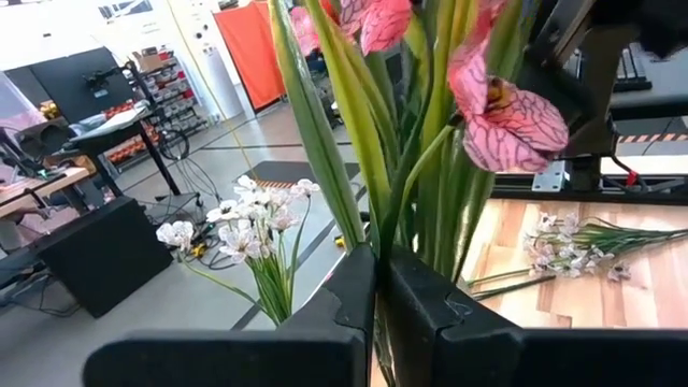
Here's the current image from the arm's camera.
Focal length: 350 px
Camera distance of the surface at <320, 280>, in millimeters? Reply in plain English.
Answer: The z-distance from the camera to the surface at <320, 280> is 1970 mm.
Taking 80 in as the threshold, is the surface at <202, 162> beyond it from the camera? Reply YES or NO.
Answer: YES
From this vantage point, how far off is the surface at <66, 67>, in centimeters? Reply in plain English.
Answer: Relative to the camera, the surface at <66, 67> sits at a depth of 248.6 cm.
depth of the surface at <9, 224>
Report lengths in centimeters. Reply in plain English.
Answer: The range from the camera to the surface at <9, 224> is 251.0 cm.
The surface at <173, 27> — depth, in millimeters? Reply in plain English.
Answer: From the lens, the surface at <173, 27> is about 5035 mm away.
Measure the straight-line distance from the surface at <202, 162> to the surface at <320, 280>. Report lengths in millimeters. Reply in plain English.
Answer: The actual distance between the surface at <202, 162> and the surface at <320, 280> is close to 3194 mm.
